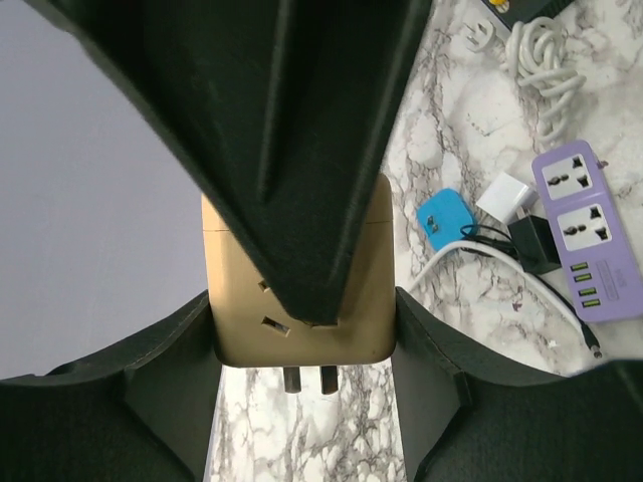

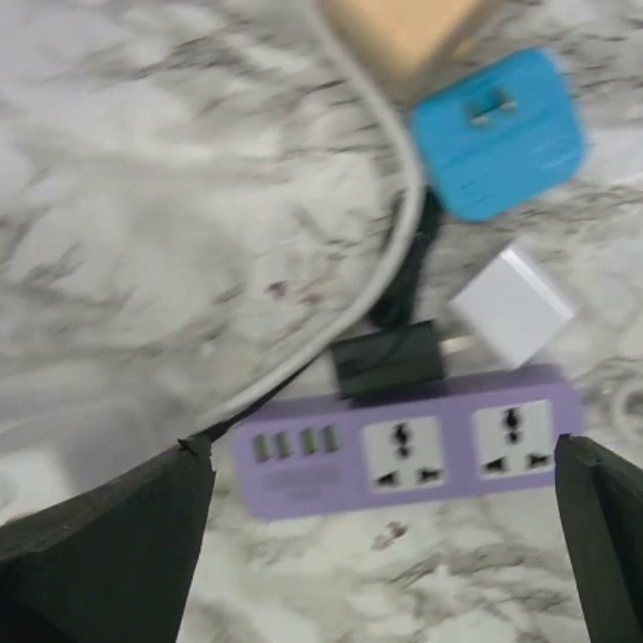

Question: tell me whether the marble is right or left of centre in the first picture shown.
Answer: right

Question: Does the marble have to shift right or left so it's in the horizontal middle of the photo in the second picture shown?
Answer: right

